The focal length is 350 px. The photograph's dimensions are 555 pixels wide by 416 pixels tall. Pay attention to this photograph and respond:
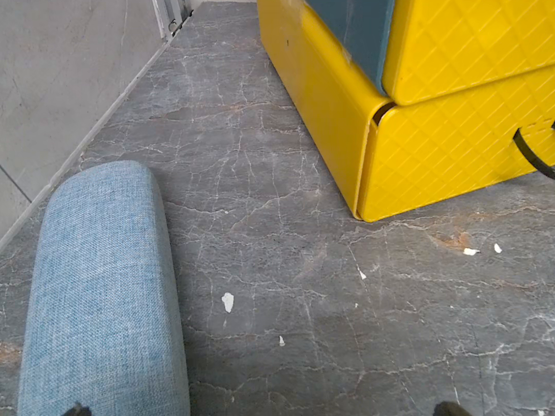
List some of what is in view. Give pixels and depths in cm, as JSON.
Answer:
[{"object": "drawers", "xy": [493, 42], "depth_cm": 13.3}, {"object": "blue case", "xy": [101, 311], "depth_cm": 13.9}]

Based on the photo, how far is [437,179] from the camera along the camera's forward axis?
7.38 inches

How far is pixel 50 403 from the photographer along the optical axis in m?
0.119

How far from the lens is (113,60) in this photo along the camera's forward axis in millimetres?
367

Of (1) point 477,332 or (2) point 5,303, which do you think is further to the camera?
(2) point 5,303

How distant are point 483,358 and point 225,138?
0.199 metres

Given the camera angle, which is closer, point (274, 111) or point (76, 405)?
point (76, 405)

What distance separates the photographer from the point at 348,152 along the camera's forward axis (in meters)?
0.179

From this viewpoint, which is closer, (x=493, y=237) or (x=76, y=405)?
(x=76, y=405)

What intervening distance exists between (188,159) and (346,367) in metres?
0.166

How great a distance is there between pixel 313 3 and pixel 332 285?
13.6 cm

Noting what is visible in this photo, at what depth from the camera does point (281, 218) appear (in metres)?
0.209

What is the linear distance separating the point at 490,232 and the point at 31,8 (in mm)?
364

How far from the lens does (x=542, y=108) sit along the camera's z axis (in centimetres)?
17.1

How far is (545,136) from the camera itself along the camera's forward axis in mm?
189

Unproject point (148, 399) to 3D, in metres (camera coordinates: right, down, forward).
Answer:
(-0.048, 0.067, 0.124)

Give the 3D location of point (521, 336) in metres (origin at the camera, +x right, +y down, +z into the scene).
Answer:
(0.110, 0.055, 0.159)

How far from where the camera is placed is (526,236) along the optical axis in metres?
0.193
